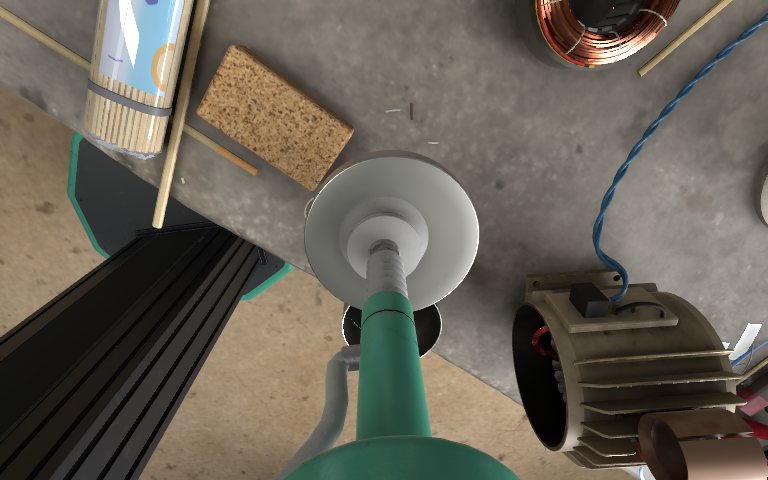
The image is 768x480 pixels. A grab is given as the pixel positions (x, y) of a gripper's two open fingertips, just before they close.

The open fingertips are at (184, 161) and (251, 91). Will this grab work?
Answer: No

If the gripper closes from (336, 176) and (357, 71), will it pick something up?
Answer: No

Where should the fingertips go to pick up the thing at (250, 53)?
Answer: [[257, 159], [308, 74]]

